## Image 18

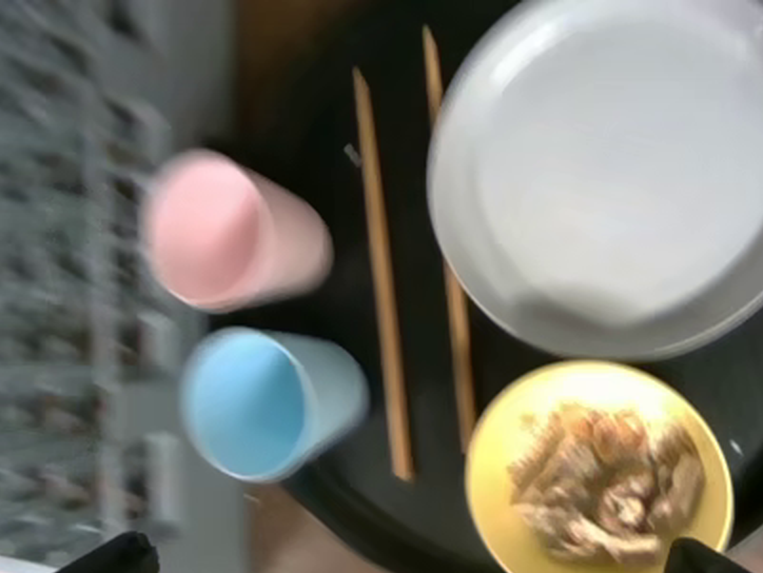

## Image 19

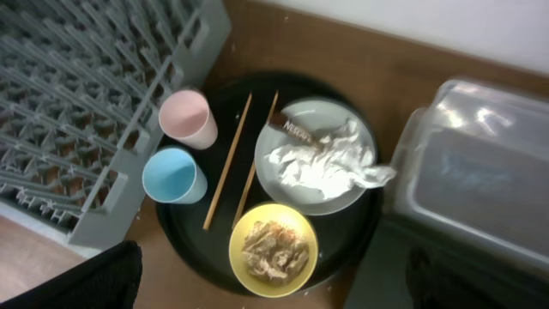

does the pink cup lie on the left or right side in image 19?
left

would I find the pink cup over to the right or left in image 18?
left

